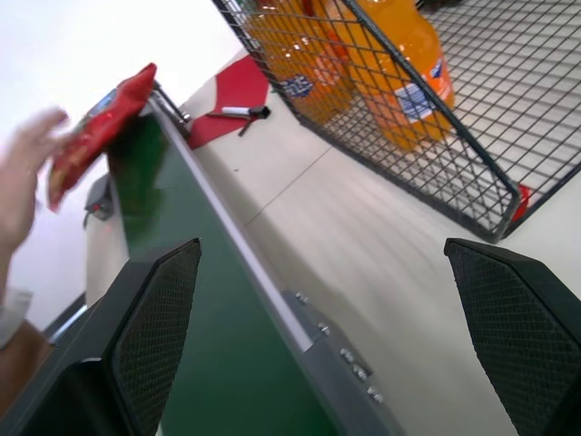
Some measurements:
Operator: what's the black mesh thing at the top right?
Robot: it's a wire basket.
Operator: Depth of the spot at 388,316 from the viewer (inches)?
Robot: 8.7 in.
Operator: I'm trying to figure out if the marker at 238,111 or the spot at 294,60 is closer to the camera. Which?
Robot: The spot at 294,60.
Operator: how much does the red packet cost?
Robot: can't tell from the photo
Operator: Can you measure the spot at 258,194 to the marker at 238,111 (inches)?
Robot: 6.3 in.
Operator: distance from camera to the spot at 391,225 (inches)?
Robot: 10.1 in.
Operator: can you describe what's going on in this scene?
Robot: it looks like a store checkout, with a long green belt running alongside a pale counter. a blurry hand on the left is by a red packet, and a wire basket with orange drink bottles sits on the counter. two dark gripper fingers poke in from the bottom corners.
